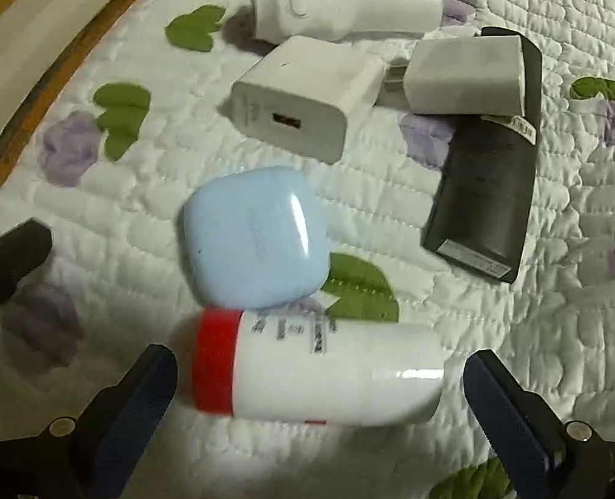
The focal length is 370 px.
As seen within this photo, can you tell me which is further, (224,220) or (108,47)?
(108,47)

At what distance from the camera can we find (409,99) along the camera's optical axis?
0.503 feet

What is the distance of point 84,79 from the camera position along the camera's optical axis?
0.530 feet

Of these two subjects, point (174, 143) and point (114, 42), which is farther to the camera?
point (114, 42)

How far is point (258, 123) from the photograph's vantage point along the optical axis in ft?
0.47

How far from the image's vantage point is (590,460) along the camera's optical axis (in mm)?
51

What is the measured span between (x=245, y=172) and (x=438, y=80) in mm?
90

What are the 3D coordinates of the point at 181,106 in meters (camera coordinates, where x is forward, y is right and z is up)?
(0.153, -0.057, 0.064)

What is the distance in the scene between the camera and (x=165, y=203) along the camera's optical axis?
0.460ft

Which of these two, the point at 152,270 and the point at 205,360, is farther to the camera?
the point at 152,270

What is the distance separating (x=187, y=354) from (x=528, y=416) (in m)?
0.11

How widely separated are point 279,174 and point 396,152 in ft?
0.18

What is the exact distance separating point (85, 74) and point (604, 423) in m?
0.28

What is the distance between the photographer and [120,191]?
141mm

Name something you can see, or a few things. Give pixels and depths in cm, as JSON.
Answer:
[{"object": "red cap", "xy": [215, 361], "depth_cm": 10.3}, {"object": "grey adapter", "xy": [468, 75], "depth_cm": 13.2}, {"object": "black power bank", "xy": [489, 190], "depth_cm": 13.8}, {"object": "white cylinder", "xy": [341, 5], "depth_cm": 15.0}, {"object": "white USB charger", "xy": [304, 102], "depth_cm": 12.9}, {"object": "light blue case", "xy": [253, 238], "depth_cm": 12.5}]

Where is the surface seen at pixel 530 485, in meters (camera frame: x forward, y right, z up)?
(0.060, 0.049, -0.053)

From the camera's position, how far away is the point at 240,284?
0.13 meters

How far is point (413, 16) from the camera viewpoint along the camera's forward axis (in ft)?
0.53
